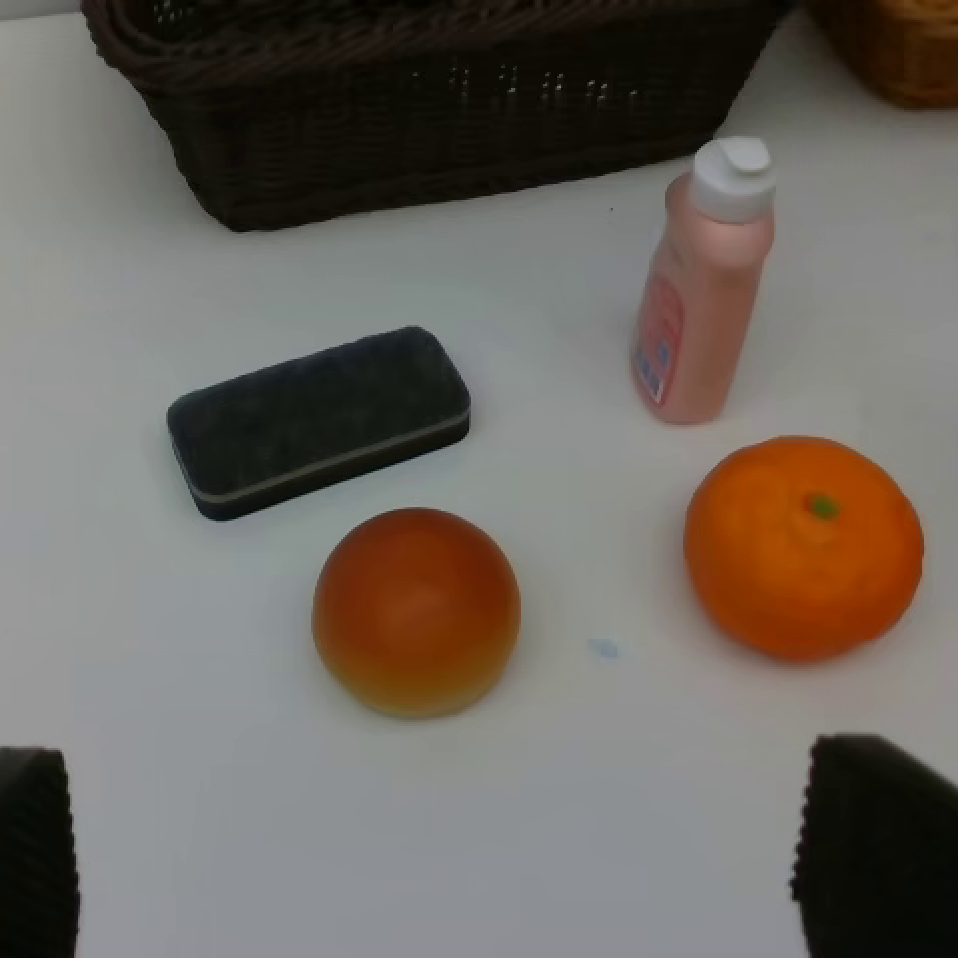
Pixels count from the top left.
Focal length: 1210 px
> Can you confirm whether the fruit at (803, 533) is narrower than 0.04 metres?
no
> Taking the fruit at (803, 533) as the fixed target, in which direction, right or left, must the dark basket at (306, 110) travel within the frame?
right
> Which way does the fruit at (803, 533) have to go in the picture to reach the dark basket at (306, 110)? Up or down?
up
